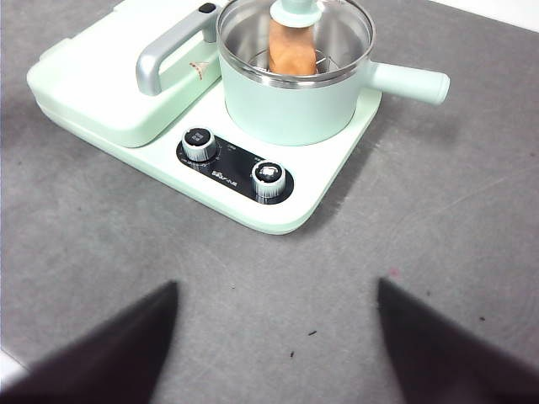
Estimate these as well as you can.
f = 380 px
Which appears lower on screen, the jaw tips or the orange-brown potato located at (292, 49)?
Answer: the jaw tips
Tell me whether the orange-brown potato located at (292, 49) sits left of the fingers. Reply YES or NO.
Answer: NO
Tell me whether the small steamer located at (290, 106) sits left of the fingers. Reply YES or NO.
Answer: NO
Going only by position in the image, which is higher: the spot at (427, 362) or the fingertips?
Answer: the fingertips
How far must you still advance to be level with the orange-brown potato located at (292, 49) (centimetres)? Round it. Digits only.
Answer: 30
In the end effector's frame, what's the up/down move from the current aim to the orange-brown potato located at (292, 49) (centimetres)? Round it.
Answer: up by 8
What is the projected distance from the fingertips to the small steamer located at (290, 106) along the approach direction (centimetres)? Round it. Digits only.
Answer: 27
